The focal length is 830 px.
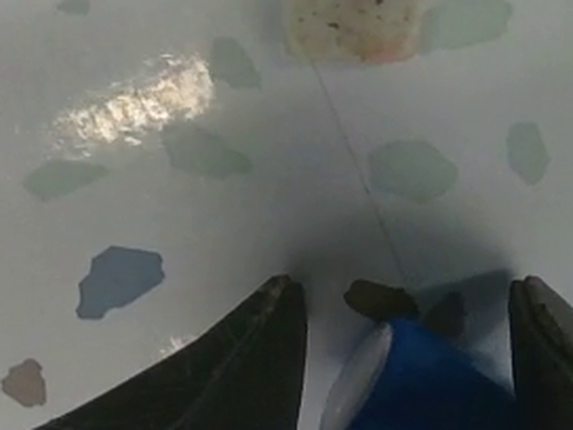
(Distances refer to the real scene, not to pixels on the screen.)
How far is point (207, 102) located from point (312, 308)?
43 mm

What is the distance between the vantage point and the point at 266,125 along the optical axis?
5.52 inches

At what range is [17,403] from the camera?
6.66 inches

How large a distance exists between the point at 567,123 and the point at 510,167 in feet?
0.040

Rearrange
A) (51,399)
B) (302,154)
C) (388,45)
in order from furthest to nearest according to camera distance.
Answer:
(51,399)
(302,154)
(388,45)

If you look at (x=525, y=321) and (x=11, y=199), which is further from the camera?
(x=11, y=199)

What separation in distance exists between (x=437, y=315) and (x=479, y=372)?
19 millimetres

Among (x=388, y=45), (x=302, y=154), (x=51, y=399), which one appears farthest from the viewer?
(x=51, y=399)

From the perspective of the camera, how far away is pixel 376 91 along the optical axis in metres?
0.136

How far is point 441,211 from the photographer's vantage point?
14.5 cm

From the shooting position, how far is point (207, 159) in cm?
14.4

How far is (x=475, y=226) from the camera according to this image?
0.145m

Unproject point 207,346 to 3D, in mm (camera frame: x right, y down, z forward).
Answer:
(-10, 17, 110)

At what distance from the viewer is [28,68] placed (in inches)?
5.49

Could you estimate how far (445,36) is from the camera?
131 millimetres

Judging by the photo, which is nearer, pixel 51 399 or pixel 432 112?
pixel 432 112

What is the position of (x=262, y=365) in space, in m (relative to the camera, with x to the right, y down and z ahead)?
(-0.003, 0.020, 0.112)

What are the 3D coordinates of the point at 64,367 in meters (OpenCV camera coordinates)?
(-0.041, 0.029, 0.165)

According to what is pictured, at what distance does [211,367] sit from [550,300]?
55 mm

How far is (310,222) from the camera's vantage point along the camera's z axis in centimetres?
14.7

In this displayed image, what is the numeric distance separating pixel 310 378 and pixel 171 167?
49mm

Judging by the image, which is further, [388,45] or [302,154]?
[302,154]
